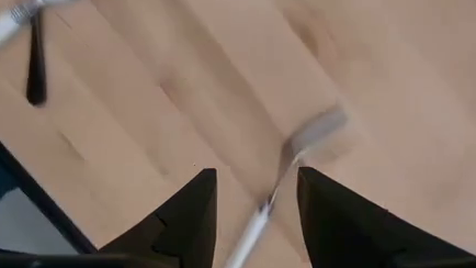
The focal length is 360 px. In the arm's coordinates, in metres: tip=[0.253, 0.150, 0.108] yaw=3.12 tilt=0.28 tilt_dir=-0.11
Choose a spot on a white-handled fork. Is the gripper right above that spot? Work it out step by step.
White-handled fork: pixel (265, 208)
Going straight down, the gripper lands at: (297, 87)
Error right in the image ≈ -0.015 m
Error up in the image ≈ -0.085 m
Image right, in the arm's axes = (cos(yaw), sin(yaw)) = (cos(3.12), sin(3.12)) = (-1.000, 0.022)
Image up, in the arm's axes = (-sin(yaw), cos(yaw)) = (-0.022, -1.000)
Move = error right × image right + error up × image up = -0.015 × (-1.000, 0.022) + (-0.085) × (-0.022, -1.000) = (0.017, 0.085) m
Target = tip + move = (0.253, 0.150) + (0.017, 0.085) = (0.270, 0.235) m
Length of the move = √(0.017² + 0.085²) = 0.087 m
Lined up (within 0.02 m)? 0.087 ≥ 0.02, so no
